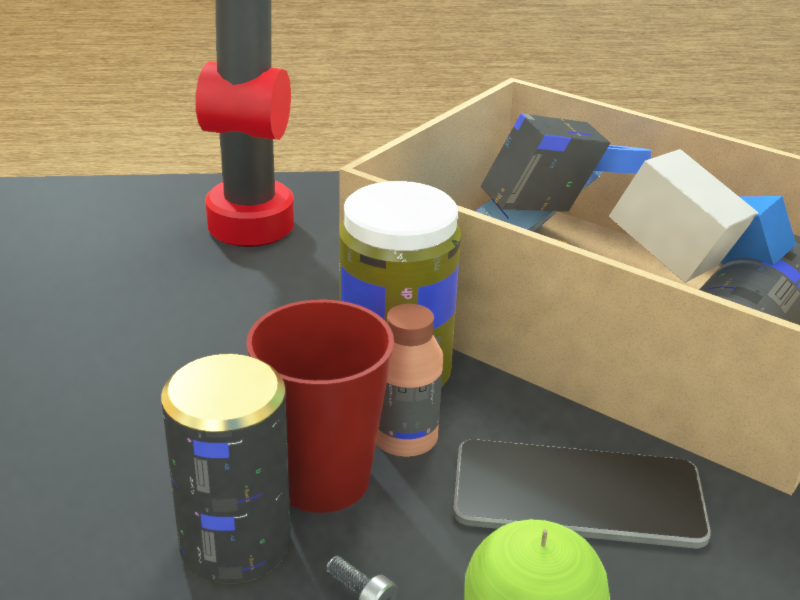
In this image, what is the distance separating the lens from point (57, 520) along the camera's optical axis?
2.054ft

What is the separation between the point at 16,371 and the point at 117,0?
311.7 cm

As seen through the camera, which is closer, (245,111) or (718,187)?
(718,187)

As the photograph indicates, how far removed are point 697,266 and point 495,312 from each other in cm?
14.8

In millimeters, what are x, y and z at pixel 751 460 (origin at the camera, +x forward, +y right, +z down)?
(673, 233, 106)

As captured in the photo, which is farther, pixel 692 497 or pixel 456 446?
pixel 456 446

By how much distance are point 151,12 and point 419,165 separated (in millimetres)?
2881

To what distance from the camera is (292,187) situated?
1.021 meters

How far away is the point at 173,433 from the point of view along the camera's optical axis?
0.535 meters

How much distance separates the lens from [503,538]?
535mm

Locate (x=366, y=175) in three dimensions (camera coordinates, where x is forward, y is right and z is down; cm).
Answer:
(77.5, -2.6, -9.5)

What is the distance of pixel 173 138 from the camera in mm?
2600

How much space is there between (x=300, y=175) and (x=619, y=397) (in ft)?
1.513

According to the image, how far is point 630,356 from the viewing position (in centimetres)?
69.5

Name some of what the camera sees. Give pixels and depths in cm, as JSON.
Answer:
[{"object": "cup", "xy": [329, 408], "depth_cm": 58.1}, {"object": "phone", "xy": [582, 492], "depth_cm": 65.0}]

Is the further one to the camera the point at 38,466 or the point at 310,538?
the point at 38,466

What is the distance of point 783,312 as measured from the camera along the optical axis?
0.716 metres

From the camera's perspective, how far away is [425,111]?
280.6 centimetres
